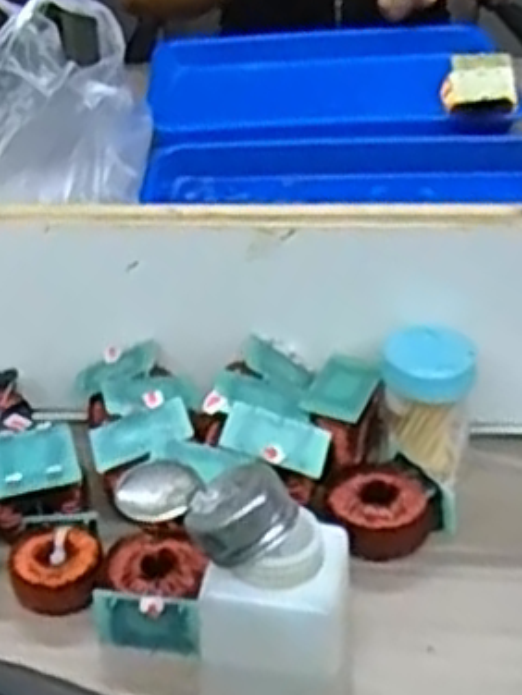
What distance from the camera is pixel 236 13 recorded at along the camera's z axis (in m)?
1.48

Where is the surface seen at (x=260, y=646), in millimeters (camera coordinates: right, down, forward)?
(-2, 114, 465)

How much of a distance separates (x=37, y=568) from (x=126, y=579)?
0.04 metres

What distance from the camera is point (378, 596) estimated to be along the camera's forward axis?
557 mm

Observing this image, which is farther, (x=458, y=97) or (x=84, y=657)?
(x=458, y=97)

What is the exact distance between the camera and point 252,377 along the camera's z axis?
2.023 ft

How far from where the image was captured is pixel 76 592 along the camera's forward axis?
0.55 meters

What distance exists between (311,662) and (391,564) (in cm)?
12.0

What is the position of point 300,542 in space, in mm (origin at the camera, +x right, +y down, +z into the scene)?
(14, 73, 453)

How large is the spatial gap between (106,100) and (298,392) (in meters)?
0.25

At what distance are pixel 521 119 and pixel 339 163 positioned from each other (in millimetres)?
174

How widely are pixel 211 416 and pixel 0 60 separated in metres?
0.26

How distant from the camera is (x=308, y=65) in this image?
1204 millimetres

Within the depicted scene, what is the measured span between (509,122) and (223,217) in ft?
1.58

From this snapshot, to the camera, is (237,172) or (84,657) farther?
(237,172)

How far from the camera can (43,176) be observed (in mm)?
710

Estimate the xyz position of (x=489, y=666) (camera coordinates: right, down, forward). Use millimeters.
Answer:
(96, 135, 529)

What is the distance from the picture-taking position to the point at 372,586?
1.845 ft

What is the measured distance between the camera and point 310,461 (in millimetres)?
575

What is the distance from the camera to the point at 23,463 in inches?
22.74
